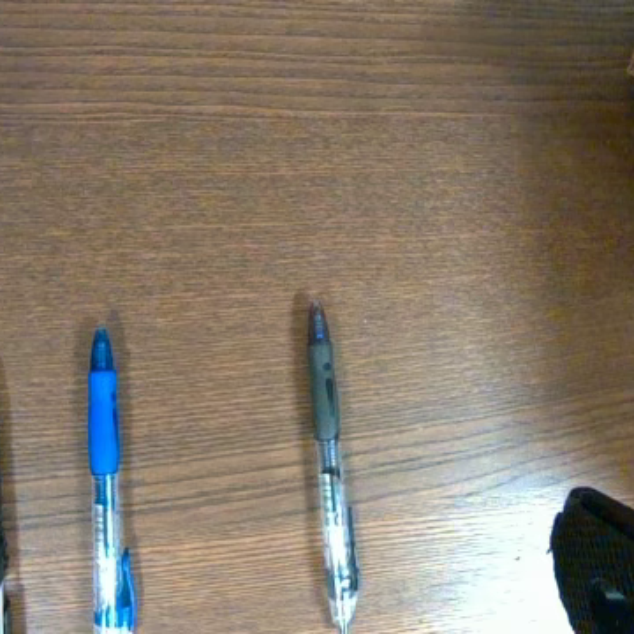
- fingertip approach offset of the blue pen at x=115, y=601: 8 cm
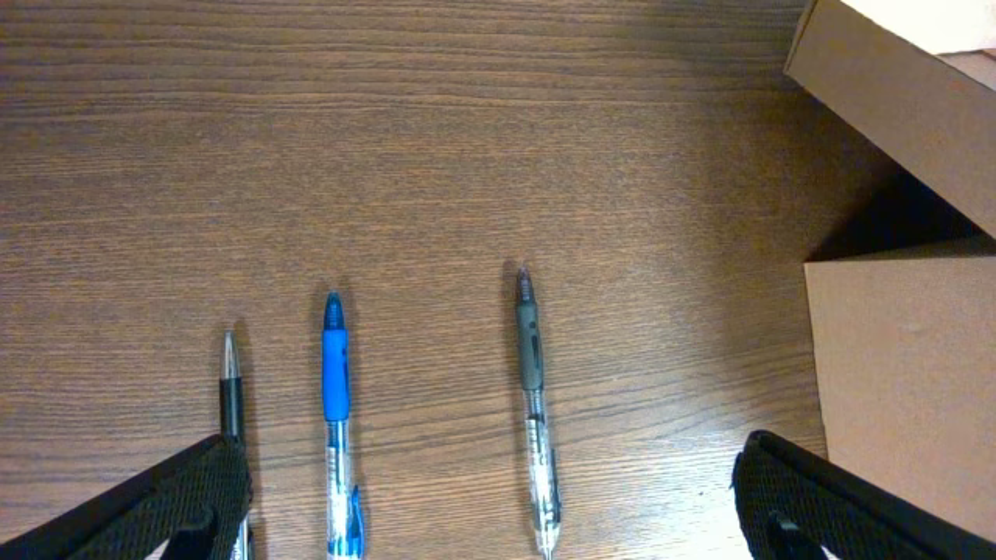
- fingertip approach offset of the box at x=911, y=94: 14 cm
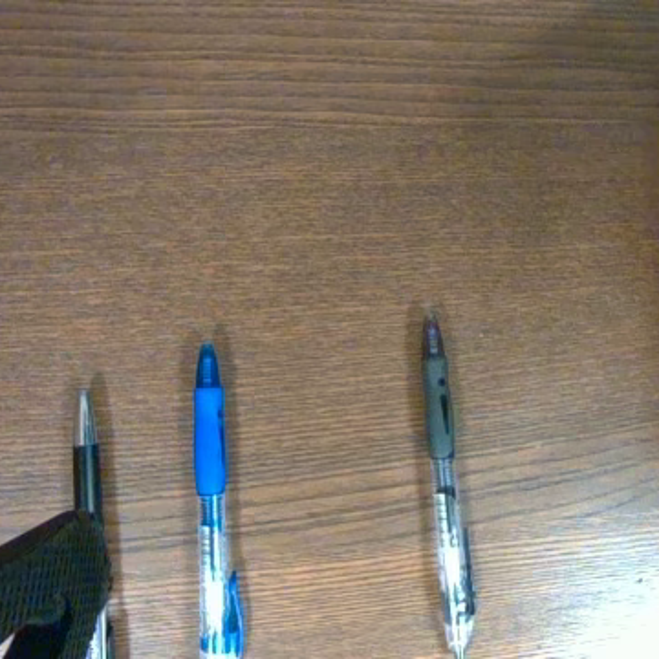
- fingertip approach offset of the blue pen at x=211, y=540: 10 cm
